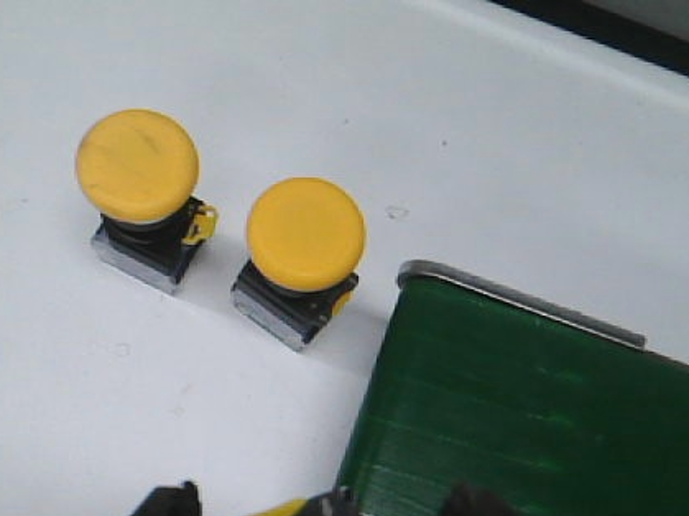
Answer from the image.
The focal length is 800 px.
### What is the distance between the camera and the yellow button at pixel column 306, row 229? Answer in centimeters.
approx. 25.5 centimeters

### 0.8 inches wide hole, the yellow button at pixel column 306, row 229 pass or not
nope

